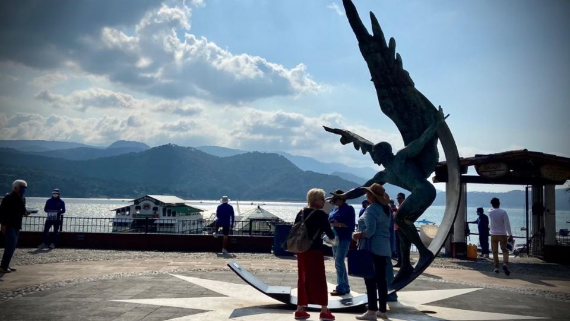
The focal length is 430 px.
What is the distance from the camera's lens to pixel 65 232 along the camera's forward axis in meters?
15.9

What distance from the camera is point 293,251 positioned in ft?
17.9

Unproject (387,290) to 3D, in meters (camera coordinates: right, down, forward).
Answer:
(1.47, 1.87, 6.18)

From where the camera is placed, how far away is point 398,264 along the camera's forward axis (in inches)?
470

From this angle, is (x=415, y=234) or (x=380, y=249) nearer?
(x=380, y=249)

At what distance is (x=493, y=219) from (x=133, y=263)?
31.1 feet

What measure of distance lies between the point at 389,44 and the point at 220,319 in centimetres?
525

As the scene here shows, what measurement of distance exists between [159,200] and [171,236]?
31.7 m

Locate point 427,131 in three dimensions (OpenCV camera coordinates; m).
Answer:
(2.30, -0.47, 6.95)

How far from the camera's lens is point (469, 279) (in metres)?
10.4

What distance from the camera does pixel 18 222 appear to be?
925cm

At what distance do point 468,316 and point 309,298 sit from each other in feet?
7.76

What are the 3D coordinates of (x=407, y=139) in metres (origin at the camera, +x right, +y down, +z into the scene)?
(2.16, -0.37, 7.57)

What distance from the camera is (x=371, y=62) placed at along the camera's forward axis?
24.9ft

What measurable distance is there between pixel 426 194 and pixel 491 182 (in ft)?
33.2

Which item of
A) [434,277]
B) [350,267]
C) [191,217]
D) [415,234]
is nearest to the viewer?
[350,267]

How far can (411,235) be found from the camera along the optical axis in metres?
7.07

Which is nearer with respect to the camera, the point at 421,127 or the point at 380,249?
the point at 380,249

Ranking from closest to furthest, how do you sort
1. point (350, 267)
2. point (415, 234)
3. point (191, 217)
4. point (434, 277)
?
point (350, 267) → point (415, 234) → point (434, 277) → point (191, 217)

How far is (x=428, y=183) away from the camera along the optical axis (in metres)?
7.14

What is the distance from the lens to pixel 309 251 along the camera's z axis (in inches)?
223

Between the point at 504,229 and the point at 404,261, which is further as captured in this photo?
the point at 504,229

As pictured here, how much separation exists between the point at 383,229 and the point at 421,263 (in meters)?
1.60
